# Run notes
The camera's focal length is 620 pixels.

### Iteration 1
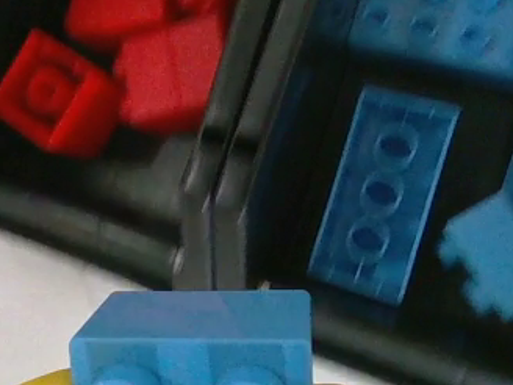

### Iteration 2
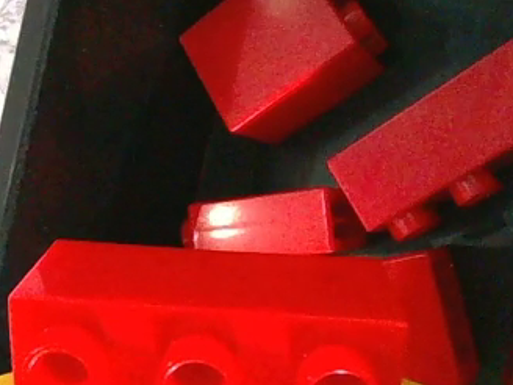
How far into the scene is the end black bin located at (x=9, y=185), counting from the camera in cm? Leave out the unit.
12.8
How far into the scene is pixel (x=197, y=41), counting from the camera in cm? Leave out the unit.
16.2
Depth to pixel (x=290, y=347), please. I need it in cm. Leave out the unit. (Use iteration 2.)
6.9
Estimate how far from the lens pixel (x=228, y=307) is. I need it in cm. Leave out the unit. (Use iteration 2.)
6.9
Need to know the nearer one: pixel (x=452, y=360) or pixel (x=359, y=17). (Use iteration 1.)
pixel (x=452, y=360)
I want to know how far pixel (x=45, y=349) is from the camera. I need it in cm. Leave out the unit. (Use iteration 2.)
6.8
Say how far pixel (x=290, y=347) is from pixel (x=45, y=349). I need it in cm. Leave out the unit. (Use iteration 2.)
2.7
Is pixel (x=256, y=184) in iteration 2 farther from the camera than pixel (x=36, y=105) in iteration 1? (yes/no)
no
